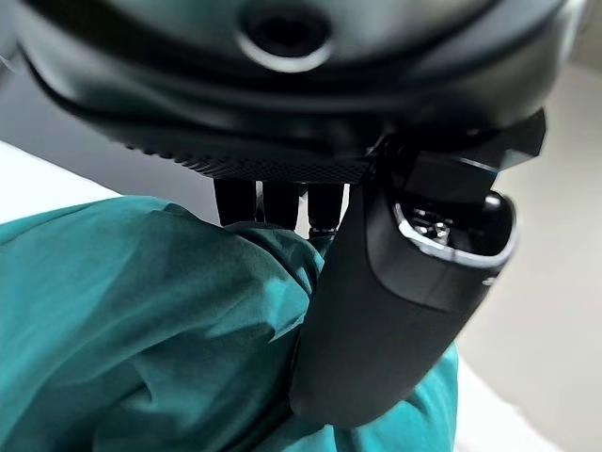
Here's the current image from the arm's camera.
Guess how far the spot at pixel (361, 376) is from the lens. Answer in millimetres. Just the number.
77
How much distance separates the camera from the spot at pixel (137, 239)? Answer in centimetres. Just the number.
9.2
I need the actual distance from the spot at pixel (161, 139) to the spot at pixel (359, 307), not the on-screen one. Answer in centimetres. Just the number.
6.0
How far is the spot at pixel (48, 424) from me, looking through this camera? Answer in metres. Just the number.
0.081
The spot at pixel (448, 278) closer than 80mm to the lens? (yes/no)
yes
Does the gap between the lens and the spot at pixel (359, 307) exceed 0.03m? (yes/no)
yes
